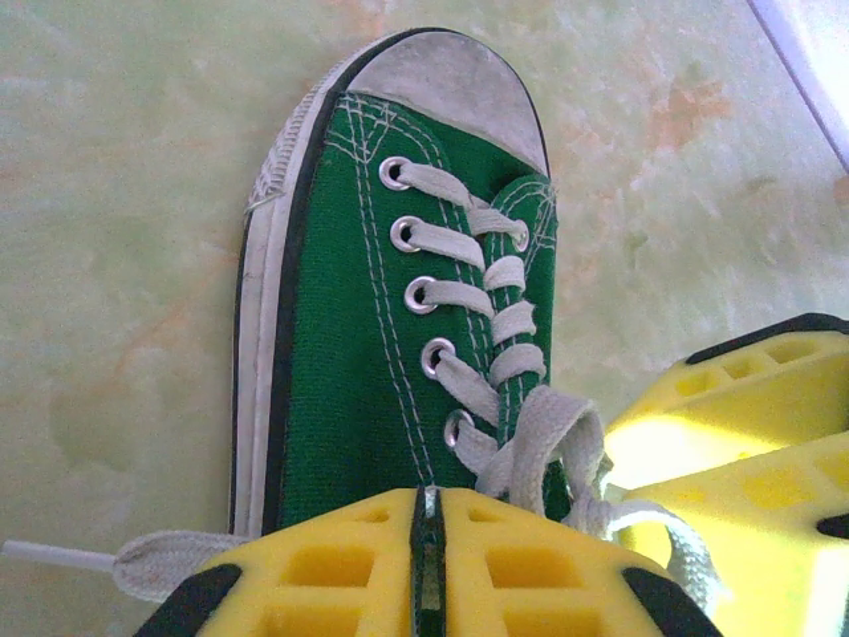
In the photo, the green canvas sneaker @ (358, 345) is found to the left of the gripper.
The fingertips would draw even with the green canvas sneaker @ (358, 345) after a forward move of 3cm.
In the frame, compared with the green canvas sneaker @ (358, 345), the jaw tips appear lower.
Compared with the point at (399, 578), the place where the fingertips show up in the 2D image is higher.
